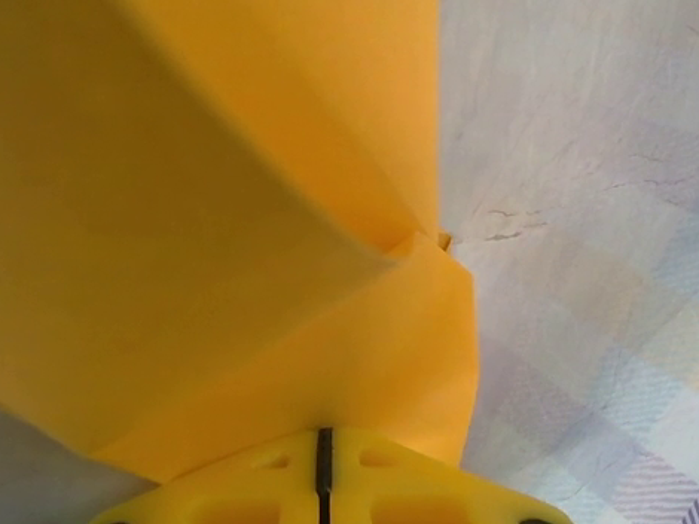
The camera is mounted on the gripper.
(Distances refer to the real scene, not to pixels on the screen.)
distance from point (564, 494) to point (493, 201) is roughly 17.1 cm
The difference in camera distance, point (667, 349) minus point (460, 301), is 12.5 cm.
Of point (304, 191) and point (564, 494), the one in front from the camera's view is point (304, 191).
